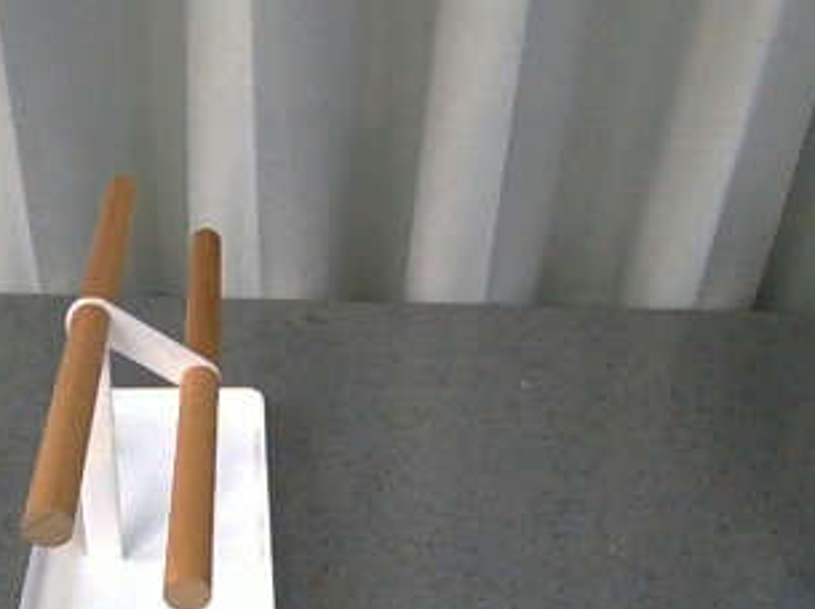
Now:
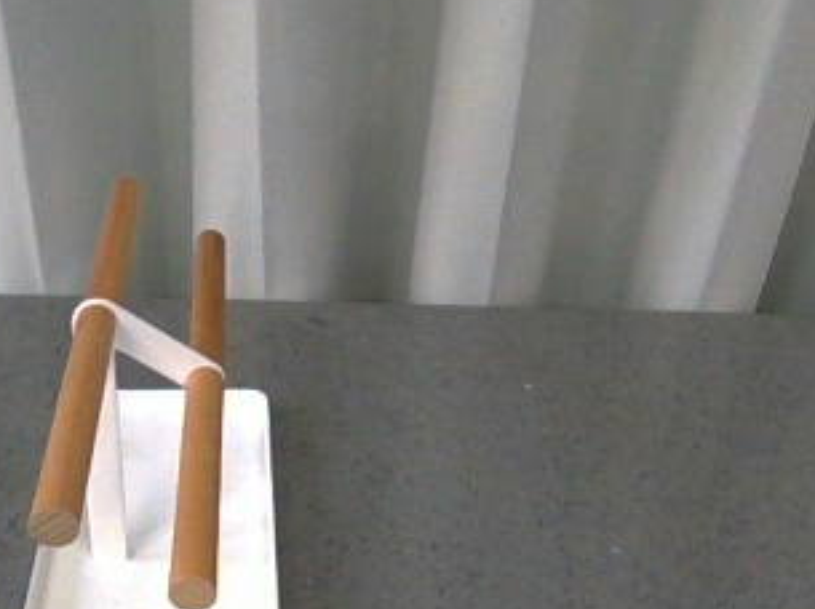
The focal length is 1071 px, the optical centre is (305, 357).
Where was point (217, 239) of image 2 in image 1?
[213, 237]
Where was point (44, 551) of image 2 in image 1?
[38, 551]
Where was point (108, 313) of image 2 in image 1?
[102, 312]
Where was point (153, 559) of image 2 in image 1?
[148, 559]
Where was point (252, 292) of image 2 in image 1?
[248, 290]
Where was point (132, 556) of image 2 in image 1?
[127, 556]
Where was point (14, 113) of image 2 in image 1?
[8, 112]
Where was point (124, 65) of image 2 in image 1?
[118, 63]
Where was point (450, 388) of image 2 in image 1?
[446, 386]
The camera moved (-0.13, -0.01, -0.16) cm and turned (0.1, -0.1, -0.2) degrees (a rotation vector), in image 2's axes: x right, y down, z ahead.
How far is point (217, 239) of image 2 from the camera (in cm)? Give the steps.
Same point in image 1: (213, 237)
Lens distortion: small
Without the rotation = (213, 237) rotated by (-0.1, 0.1, 0.2) degrees = (215, 239)
Parallax in x = 215 - 217 = -2 px, too small to triangulate
Estimated depth ≈ 53.6 cm
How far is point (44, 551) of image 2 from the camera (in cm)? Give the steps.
Same point in image 1: (38, 551)
Lens distortion: small
Without the rotation = (38, 551) rotated by (-0.1, 0.1, 0.2) degrees = (39, 552)
Parallax in x = 39 - 44 = -5 px, too small to triangulate
Estimated depth ≈ 49.2 cm
